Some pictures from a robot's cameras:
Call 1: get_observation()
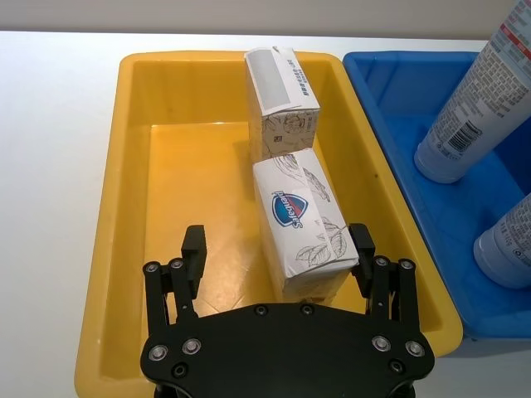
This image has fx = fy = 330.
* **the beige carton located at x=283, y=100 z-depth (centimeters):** 20
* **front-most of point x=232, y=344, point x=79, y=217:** point x=232, y=344
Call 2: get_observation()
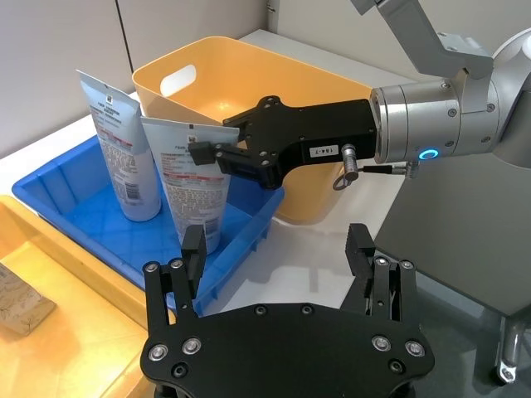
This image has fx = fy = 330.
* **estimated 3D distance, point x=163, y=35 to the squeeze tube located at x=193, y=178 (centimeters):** 44
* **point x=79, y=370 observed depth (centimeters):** 30
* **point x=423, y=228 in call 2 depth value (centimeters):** 115
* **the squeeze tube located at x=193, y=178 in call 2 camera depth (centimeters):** 28
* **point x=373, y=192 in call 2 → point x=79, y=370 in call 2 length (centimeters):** 43
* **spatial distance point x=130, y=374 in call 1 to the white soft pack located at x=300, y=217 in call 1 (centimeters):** 13
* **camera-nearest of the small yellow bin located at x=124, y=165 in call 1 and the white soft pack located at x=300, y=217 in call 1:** white soft pack
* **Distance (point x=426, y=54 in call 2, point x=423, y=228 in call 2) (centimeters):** 109
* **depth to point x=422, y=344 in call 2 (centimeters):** 11
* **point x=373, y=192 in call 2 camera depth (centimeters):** 51
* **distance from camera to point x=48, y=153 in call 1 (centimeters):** 28
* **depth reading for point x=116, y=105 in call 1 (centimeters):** 24
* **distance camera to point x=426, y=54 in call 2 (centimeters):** 18
